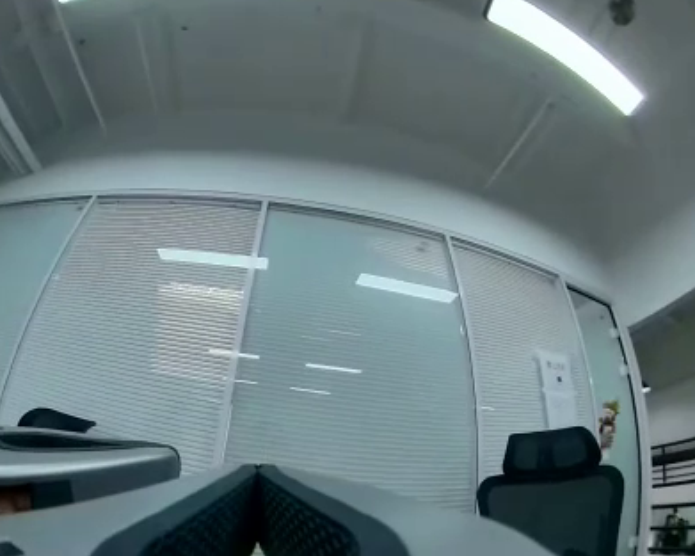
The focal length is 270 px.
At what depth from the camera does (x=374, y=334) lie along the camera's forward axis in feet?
3.927

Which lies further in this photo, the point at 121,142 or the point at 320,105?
the point at 320,105

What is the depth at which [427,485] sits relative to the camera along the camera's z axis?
0.893 metres

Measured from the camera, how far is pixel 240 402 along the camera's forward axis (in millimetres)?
860

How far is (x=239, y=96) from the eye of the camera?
206.3 cm

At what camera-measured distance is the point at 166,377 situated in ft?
2.658

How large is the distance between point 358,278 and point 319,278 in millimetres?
196

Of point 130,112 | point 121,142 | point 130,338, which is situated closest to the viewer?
point 130,338

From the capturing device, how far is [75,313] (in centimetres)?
80.2

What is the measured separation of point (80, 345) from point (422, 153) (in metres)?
2.706

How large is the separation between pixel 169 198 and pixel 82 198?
2.089 feet

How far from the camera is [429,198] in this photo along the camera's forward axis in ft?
6.372

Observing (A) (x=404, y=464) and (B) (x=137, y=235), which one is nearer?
(A) (x=404, y=464)

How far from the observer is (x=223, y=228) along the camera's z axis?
4.283 feet

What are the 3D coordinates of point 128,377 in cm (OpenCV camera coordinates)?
(-83.4, 36.5, 75.2)

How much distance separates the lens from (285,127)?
204.9cm

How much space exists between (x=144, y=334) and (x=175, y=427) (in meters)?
0.419

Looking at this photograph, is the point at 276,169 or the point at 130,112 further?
the point at 130,112

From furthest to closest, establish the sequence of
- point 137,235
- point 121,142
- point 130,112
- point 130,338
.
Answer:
point 130,112 > point 121,142 > point 137,235 > point 130,338

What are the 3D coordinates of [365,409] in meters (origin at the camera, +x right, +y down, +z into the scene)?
(0.090, 0.508, 0.994)

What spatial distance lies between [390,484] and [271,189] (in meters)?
1.601

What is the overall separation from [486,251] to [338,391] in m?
1.384

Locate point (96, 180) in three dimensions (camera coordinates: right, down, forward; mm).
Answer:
(-1581, -767, 1281)
